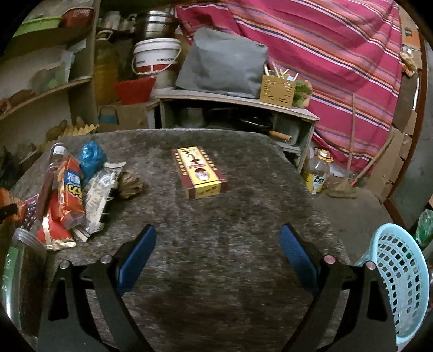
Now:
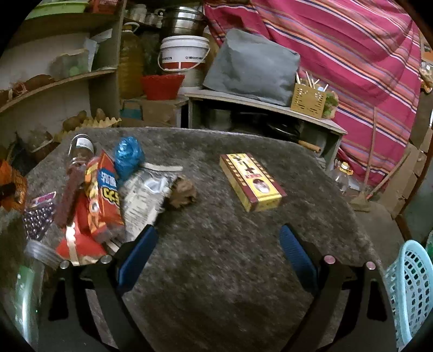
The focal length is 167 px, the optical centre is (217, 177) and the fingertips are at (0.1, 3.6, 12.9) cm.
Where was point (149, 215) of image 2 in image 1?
[100, 203]
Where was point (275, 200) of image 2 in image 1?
[214, 186]
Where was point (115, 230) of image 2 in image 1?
[78, 218]
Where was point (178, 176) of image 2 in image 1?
[124, 170]
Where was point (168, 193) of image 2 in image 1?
[115, 184]
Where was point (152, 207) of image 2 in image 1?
[103, 196]
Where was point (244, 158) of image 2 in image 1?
[193, 150]
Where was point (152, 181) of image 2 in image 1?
[107, 176]
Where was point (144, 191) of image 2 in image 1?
[99, 185]
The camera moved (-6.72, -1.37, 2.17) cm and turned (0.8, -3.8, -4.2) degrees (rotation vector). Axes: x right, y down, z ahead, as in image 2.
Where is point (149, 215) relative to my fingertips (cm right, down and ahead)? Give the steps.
Same point in image 1: (100, 203)
Lens distortion: too large to triangulate
Estimated depth ≈ 15.8 cm
Right of the camera ≈ -6.9 cm
Down from the camera ≈ 3.9 cm
Offset = (right, down, depth) - fingertips = (-6.9, 3.9, 15.8) - (0.1, 3.6, 12.9) = (-7.0, 0.3, 2.9) cm
Between the fingers? no
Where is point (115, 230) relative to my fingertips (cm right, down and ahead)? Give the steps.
Same point in image 1: (78, 218)
Lens distortion: too large to triangulate
Estimated depth ≈ 14.2 cm
Right of the camera ≈ -10.4 cm
Down from the camera ≈ 5.4 cm
Offset = (right, down, depth) - fingertips = (-10.4, 5.4, 14.2) - (0.1, 3.6, 12.9) = (-10.5, 1.8, 1.3) cm
Between the fingers? no
